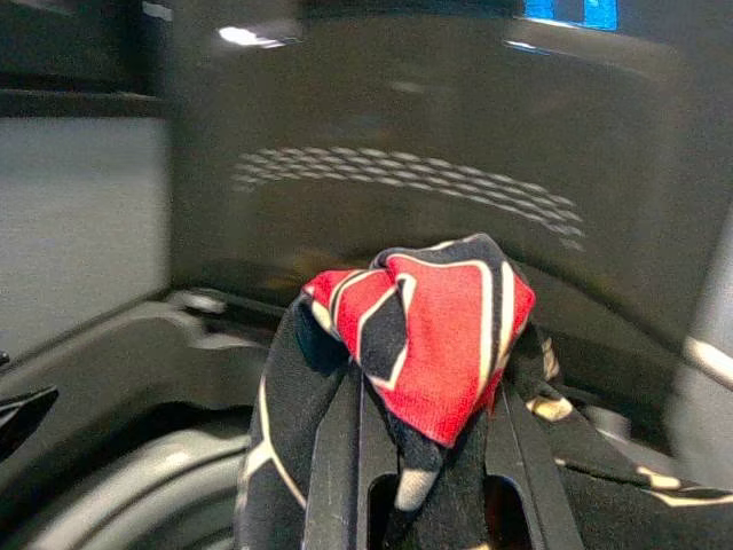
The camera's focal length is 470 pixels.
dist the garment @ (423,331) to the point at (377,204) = 26.0 cm
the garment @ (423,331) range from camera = 7.5 cm
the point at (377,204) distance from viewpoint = 32.9 cm
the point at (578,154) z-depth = 26.7 cm
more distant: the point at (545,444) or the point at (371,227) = the point at (371,227)
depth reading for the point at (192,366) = 37.5 cm
